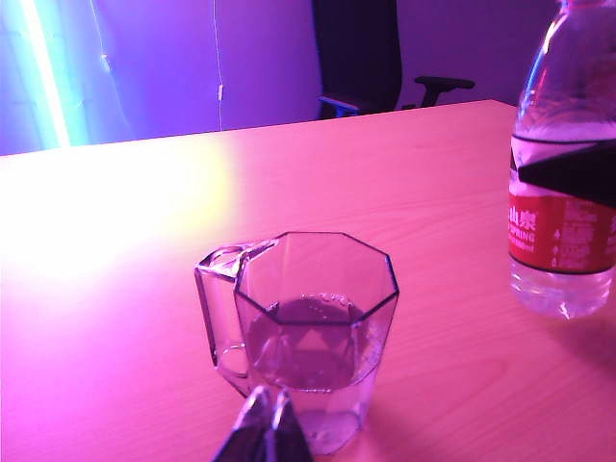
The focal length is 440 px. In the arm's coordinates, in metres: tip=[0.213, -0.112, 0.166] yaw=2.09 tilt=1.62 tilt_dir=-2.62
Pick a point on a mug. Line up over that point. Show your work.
Mug: at (314, 327)
Spot straight below the gripper: below the image
Error right in the image ≈ 0.008 m
Error up in the image ≈ 0.080 m
Image right, in the arm's axes = (cos(yaw), sin(yaw)) = (cos(2.09), sin(2.09)) = (-0.496, 0.868)
Image up, in the arm's axes = (-sin(yaw), cos(yaw)) = (-0.868, -0.496)
Move = error right × image right + error up × image up = 0.008 × (-0.496, 0.868) + 0.080 × (-0.868, -0.496) = (-0.073, -0.033) m
Goal = tip + move = (0.213, -0.112) + (-0.073, -0.033) = (0.140, -0.145) m
Distance to move = √((-0.073)² + (-0.033)²) = 0.080 m
Lined up to begin with (within 0.02 m)? 0.080 ≥ 0.02, so no
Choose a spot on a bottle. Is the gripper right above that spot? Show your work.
Bottle: at (563, 221)
Spot straight below the gripper: below the image
Error right in the image ≈ 0.161 m
Error up in the image ≈ 0.180 m
Image right, in the arm's axes = (cos(yaw), sin(yaw)) = (cos(2.09), sin(2.09)) = (-0.496, 0.868)
Image up, in the arm's axes = (-sin(yaw), cos(yaw)) = (-0.868, -0.496)
Move = error right × image right + error up × image up = 0.161 × (-0.496, 0.868) + 0.180 × (-0.868, -0.496) = (-0.236, 0.050) m
Goal = tip + move = (0.213, -0.112) + (-0.236, 0.050) = (-0.023, -0.062) m
Distance to move = √((-0.236)² + 0.050²) = 0.241 m
Lined up (within 0.02 m)? 0.241 ≥ 0.02, so no
